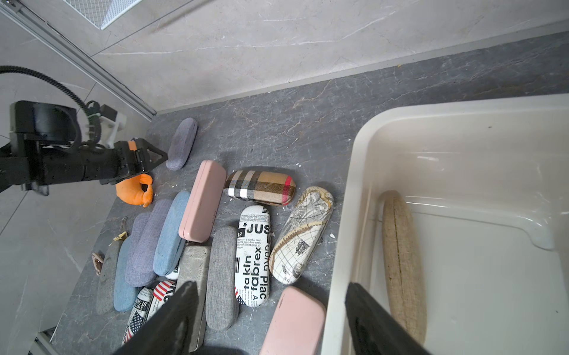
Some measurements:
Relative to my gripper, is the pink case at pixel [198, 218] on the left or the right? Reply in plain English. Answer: To line up with the pink case at pixel [198, 218], the gripper must shift left.
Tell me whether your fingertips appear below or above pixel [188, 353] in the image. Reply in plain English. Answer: In the image, the fingertips are above pixel [188, 353].
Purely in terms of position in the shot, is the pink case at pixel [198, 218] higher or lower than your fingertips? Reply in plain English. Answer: The pink case at pixel [198, 218] is higher in the shot.
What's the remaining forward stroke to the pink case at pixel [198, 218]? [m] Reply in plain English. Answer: The approach-axis offset between the TCP and the pink case at pixel [198, 218] is 0.261 m.
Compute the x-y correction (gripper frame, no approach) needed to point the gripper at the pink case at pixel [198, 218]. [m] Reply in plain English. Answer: To center the pink case at pixel [198, 218] on the tool axis, the gripper moves 0.154 m to the left and 0.160 m down.
